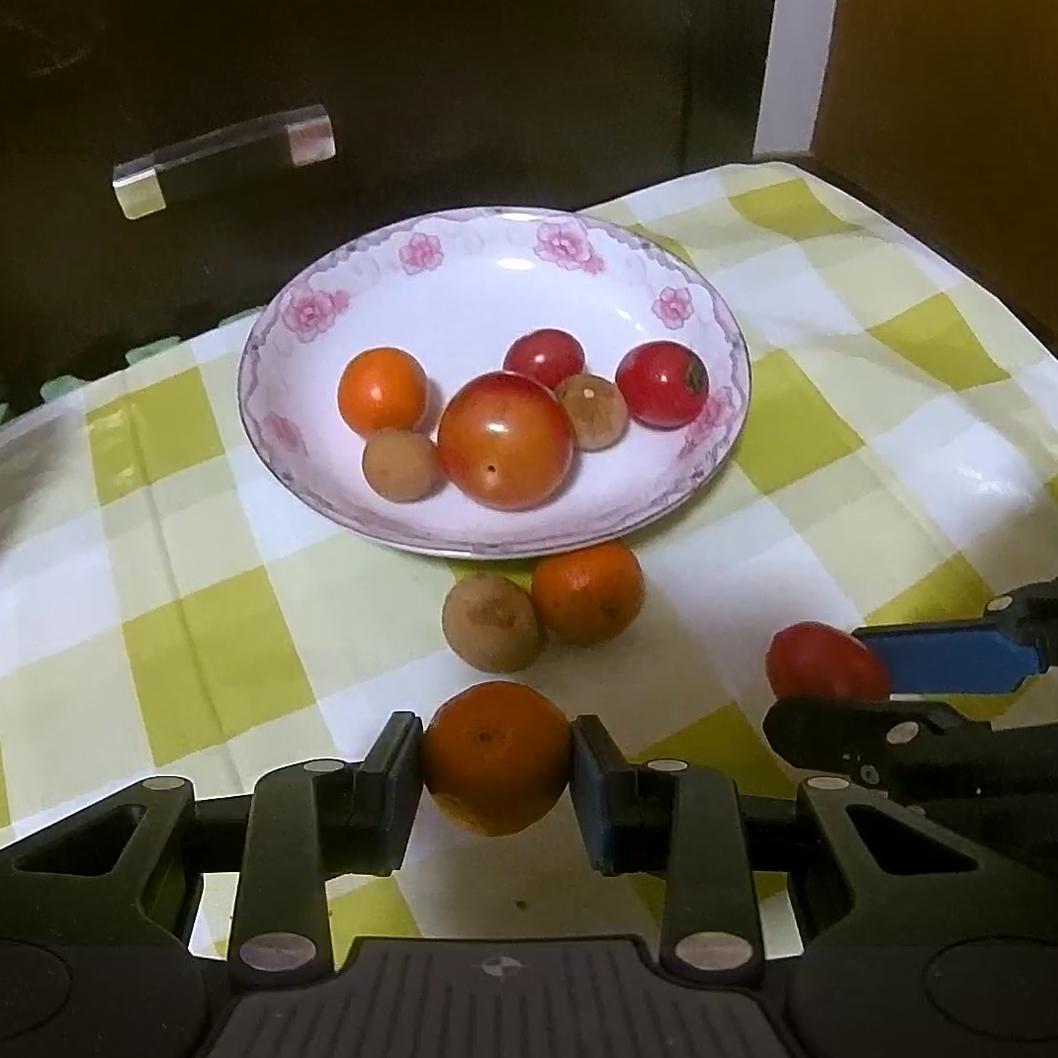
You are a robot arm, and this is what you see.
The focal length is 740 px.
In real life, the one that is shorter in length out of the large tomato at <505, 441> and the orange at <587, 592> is the orange.
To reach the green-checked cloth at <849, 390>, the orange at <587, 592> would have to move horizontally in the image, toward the right.
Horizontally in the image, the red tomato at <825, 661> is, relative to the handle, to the right.
